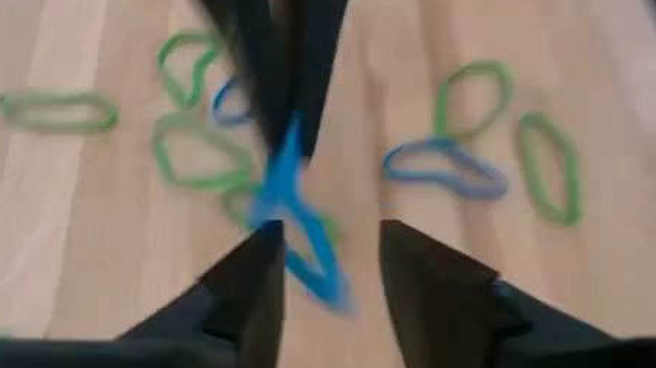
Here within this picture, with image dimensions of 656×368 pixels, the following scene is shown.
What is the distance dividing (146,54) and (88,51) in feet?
0.137

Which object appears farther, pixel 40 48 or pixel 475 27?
pixel 475 27

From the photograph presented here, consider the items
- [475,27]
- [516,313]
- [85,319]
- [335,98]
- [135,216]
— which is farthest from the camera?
[475,27]

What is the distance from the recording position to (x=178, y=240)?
0.272m

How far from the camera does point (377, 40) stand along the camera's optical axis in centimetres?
34.5

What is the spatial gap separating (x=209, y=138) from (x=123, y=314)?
4.63 inches

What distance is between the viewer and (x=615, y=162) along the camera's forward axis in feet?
1.057

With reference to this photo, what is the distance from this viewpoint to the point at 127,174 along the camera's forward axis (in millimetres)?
285

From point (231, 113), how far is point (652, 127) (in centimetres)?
28.5

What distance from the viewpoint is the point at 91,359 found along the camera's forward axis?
0.034m

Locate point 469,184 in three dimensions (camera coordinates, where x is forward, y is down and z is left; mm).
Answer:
(305, 0, -88)

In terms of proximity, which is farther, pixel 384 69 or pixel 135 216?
pixel 384 69

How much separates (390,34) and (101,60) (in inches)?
8.20

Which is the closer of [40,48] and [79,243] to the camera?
[79,243]

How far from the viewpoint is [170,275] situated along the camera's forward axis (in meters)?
0.264

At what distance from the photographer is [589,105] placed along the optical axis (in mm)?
339

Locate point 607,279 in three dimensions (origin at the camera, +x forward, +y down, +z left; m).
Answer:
(0.289, 0.055, -0.161)

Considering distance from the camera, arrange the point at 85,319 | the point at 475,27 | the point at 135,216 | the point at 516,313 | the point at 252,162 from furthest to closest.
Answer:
the point at 475,27, the point at 252,162, the point at 135,216, the point at 85,319, the point at 516,313

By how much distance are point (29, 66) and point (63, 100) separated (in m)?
0.040

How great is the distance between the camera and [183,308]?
65 mm

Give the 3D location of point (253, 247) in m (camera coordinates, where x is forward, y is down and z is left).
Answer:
(0.088, 0.012, 0.014)

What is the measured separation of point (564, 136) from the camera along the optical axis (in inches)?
12.81
